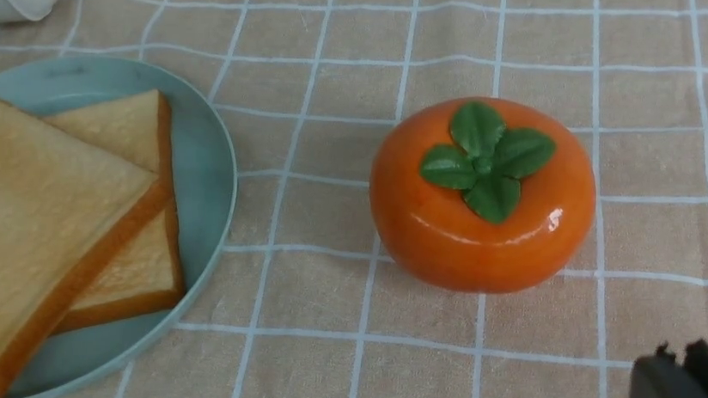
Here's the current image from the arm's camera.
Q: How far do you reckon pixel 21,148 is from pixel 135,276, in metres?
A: Approximately 0.082 metres.
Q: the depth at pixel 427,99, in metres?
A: Estimated at 0.391 metres.
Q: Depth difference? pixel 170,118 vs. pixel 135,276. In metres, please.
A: Close to 0.067 metres.
